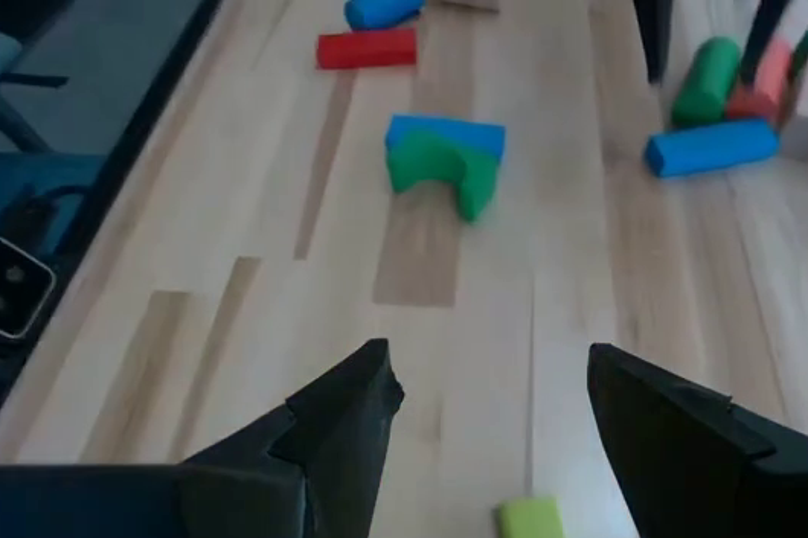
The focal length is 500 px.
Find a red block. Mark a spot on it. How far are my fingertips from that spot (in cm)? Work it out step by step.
Where the fingertips would meet: at (497, 360), depth ≈ 10.9 cm
Red block: at (371, 48), depth ≈ 37.2 cm
Forward = object depth - fingertip depth = 37.2 - 10.9 = 26.3 cm
Right of the fingertips ≈ -7.0 cm
Down from the fingertips ≈ -19.1 cm
Straight-line distance = √(forward² + right² + down²) = √(26.3² + (-7.0)² + (-19.1)²) = 33.2 cm
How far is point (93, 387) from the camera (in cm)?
25.9
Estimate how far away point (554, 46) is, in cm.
38.2
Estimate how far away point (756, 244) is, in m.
0.283
